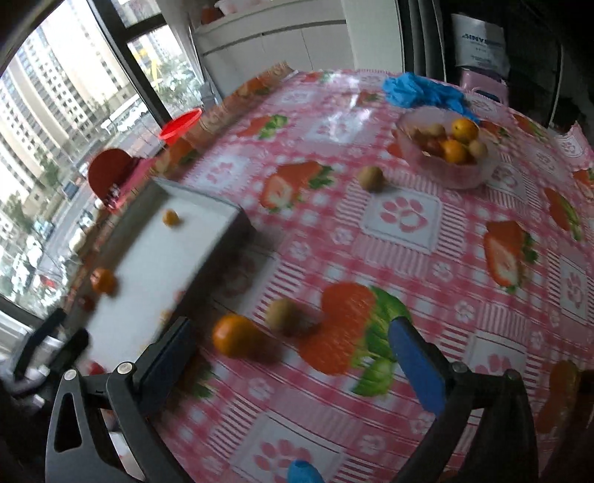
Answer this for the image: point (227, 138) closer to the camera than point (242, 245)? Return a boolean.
False
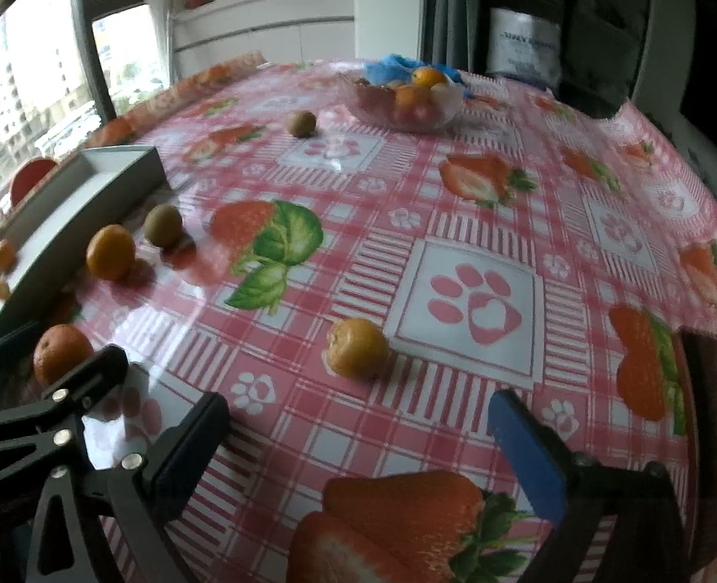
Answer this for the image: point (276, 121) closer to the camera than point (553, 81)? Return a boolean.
True
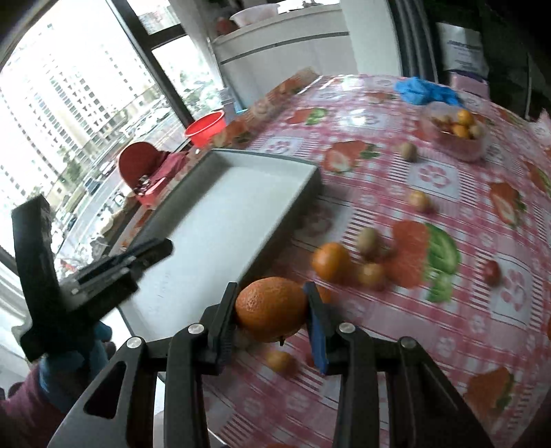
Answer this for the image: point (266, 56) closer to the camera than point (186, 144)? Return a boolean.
True
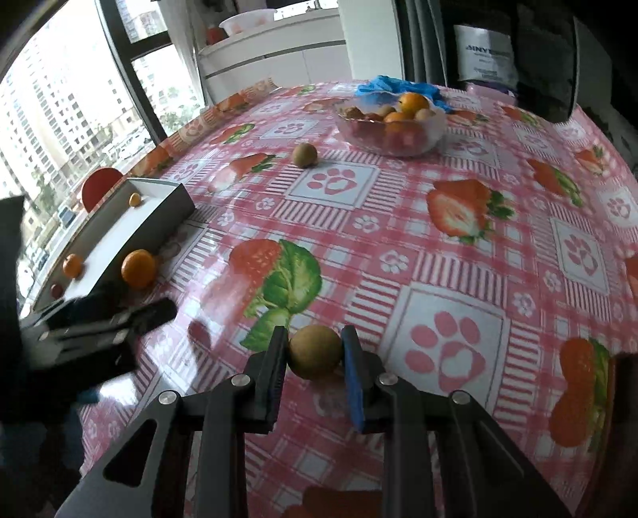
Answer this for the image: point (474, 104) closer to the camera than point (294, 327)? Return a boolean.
False
